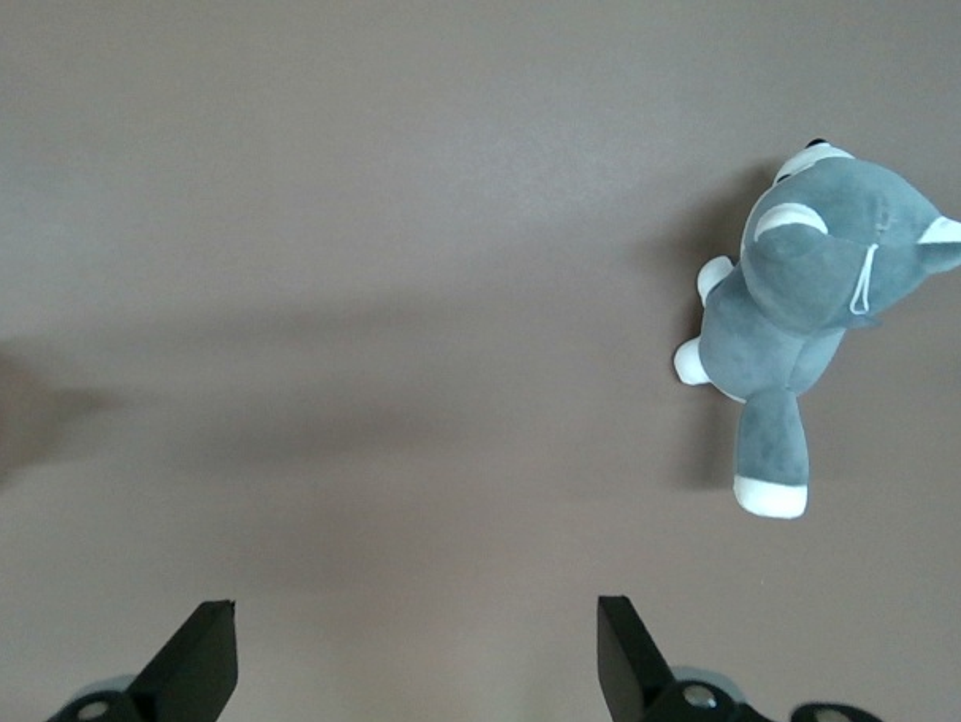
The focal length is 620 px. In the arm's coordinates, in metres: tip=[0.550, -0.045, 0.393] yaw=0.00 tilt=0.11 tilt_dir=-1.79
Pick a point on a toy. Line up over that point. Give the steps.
Toy: pixel (842, 238)
Spot straight below the gripper: (451, 352)
Offset right in the image ≈ 0.247 m
Offset up in the image ≈ 0.096 m
Image right, in the arm's axes = (cos(yaw), sin(yaw)) = (cos(0.00), sin(0.00)) = (1.000, 0.000)
Image up, in the arm's axes = (-sin(yaw), cos(yaw)) = (0.000, 1.000)
Move = offset right * image right + offset up * image up = 0.247 * (1.000, 0.000) + 0.096 * (0.000, 1.000) = (0.247, 0.096) m
Target = tip + move = (0.550, -0.045) + (0.247, 0.096) = (0.797, 0.051) m
Distance to move = sqrt(0.247^2 + 0.096^2) = 0.265 m
Lined up before moving (within 0.02 m)? 0.265 >= 0.02, so no
